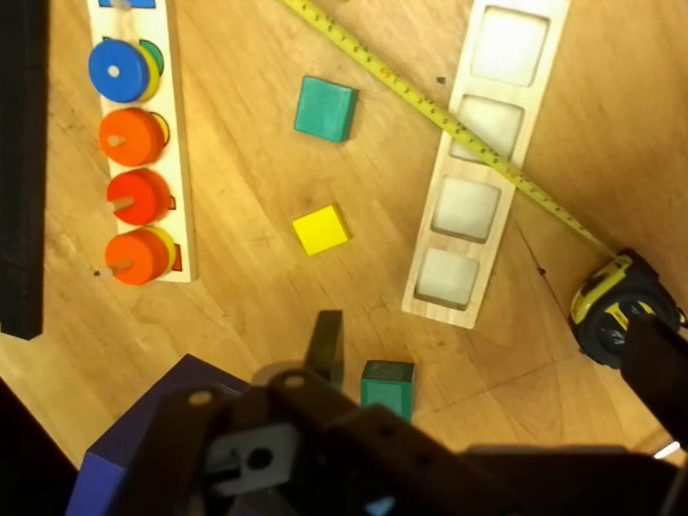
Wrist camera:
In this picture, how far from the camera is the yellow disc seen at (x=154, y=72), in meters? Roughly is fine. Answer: Around 0.35 meters.
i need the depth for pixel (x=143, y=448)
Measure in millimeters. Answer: It's about 96 millimeters away.
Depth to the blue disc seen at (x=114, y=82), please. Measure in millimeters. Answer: It's about 342 millimeters away.
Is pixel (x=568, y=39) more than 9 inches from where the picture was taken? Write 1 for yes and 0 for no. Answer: 1
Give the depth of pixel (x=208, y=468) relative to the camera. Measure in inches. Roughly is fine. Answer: Around 4 inches.
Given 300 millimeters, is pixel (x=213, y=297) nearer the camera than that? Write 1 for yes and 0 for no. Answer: 0
